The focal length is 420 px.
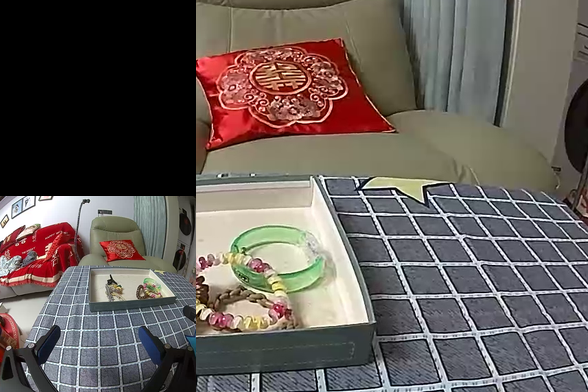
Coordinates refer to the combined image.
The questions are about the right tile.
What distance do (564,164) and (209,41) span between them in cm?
145.6

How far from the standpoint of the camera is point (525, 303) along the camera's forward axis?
13.30 inches

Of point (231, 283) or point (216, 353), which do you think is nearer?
point (216, 353)

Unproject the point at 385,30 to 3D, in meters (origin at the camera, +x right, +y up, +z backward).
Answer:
(0.015, 0.528, -1.290)

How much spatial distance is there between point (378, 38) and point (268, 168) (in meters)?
0.723

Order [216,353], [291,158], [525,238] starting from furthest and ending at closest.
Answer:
[291,158], [525,238], [216,353]

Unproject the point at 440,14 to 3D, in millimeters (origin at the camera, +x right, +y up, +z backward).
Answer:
(187, 570, -1247)

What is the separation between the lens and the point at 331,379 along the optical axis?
23.1cm

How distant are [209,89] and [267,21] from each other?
33.2 cm

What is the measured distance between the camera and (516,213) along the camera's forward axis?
1.622 ft

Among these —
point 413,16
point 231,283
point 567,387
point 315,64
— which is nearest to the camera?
point 567,387

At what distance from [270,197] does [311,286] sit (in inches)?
5.03

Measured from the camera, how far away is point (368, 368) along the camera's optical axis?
0.244 m

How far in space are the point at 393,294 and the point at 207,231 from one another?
17.1 centimetres

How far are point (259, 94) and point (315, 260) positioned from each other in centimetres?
68.5

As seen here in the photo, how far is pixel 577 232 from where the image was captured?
0.487 metres

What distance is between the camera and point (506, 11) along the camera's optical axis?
113.8 cm

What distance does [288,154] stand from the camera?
2.596 feet

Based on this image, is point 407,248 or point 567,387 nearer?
point 567,387

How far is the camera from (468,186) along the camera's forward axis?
1.748ft

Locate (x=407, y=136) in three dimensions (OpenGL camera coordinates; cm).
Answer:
(4.0, 13.2, -94.1)

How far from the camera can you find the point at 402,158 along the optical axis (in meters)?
0.821

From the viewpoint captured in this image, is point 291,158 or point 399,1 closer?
point 291,158
